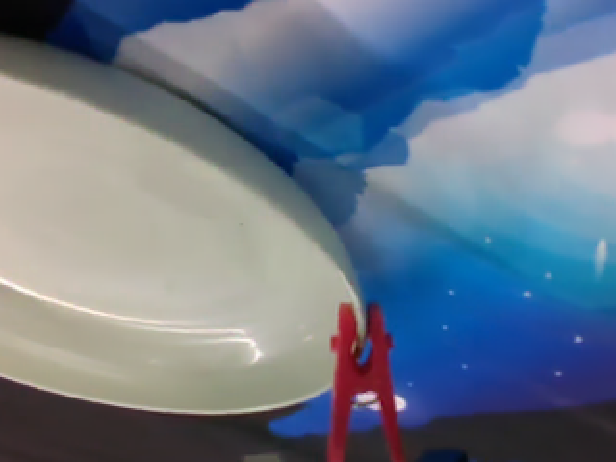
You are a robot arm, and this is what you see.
Which is more close to camera, the point at (282,307) or the point at (56,449)?
point at (282,307)
What is the depth value of the point at (357,195) in cm? Number only.
25.6
How far does the camera sit from the point at (143,106) in cm? Number only.
20.9
